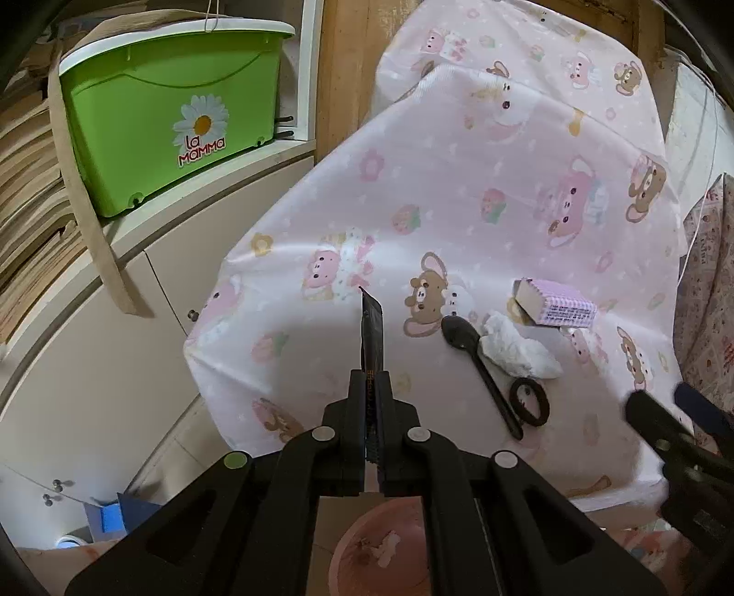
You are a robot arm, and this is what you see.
### Which is closer to where the photo was taken from, the thin black wrapper at [372, 328] or the spot at pixel [414, 532]?
the thin black wrapper at [372, 328]

### Does the green lidded bin at [170, 119] lie farther from the camera than the spot at pixel [382, 129]? Answer yes or no.
yes

### Depth-wise, how much farther is the spot at pixel [376, 208] than the spot at pixel [456, 434]?
about 3.2 inches

### Guess how far the spot at pixel [201, 171] is from the lens.
about 15.2 inches

### Report the point-to-point distance between the thin black wrapper at [372, 328] and the green lidded bin at [170, 119].
about 16.5 inches

### Depth reading at the spot at pixel [484, 215]?
about 9.2 inches

### Camera-to-spot at pixel [163, 216] range?
about 12.0 inches

